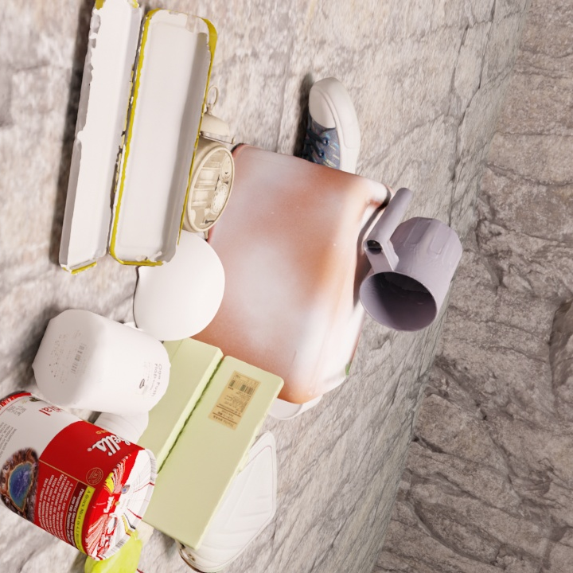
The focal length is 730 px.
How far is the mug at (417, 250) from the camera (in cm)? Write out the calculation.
Edge pixels: (433, 218), (380, 324)
Physical span ~ 12.7 cm
Span in the image = sqrt((433 - 380)**2 + (324 - 218)**2) = 119 px
Depth = focal length * physical span / span in the image = 730 * 12.7 / 119 = 77.9 cm
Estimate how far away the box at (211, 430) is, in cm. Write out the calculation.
Edge pixels: (234, 357), (154, 528)
Physical span ~ 18.4 cm
Span in the image = sqrt((234 - 154)**2 + (528 - 357)**2) = 189 px
Depth = focal length * physical span / span in the image = 730 * 18.4 / 189 = 71.1 cm
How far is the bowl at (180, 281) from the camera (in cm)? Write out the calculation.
Edge pixels: (181, 232), (181, 339)
Physical span ~ 10.6 cm
Span in the image = 339 - 232 = 107 px
Depth = focal length * physical span / span in the image = 730 * 10.6 / 107 = 72.3 cm
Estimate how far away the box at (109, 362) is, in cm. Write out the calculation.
Edge pixels: (31, 366), (170, 365)
Physical span ~ 11.8 cm
Span in the image = sqrt((170 - 31)**2 + (366 - 365)**2) = 139 px
Depth = focal length * physical span / span in the image = 730 * 11.8 / 139 = 62.0 cm
